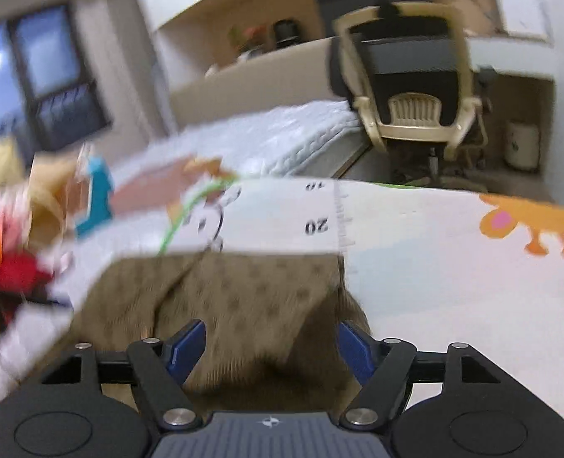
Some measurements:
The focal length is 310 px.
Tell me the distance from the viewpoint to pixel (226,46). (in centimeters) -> Around 214.3 cm.
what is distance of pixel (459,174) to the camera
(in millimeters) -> Roughly 1394 mm.
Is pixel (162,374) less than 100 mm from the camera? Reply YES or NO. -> YES.
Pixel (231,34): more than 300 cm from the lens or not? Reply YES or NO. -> NO.
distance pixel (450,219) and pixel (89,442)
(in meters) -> About 0.370 m.
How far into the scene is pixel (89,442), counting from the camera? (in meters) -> The depth is 0.037 m.
